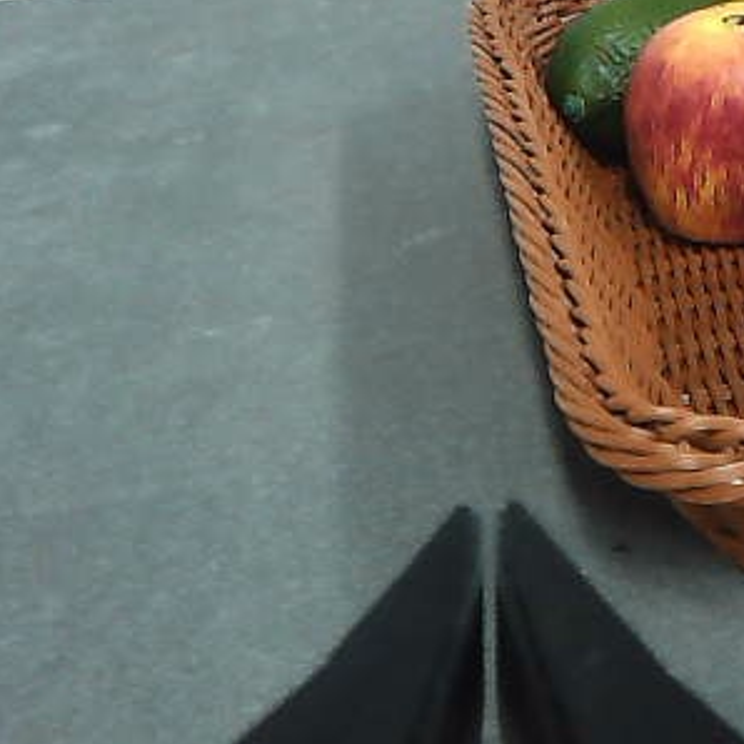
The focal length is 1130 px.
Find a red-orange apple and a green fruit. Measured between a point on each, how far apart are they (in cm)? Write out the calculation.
Red-orange apple: at (740, 91), depth ≈ 32.0 cm
Green fruit: at (590, 63), depth ≈ 38.5 cm
Offset across the image ≈ 4.1 cm
Depth offset = 38.5 − 32.0 = 6.5 cm
Straight-line distance = √(offset across the image² + depth offset²) = √(4.1² + 6.5²) = 7.7 cm
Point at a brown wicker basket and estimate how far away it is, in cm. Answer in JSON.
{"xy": [690, 388], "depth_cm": 30.5}
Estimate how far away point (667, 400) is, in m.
0.295
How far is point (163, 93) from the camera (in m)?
0.546
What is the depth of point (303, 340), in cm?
36.1
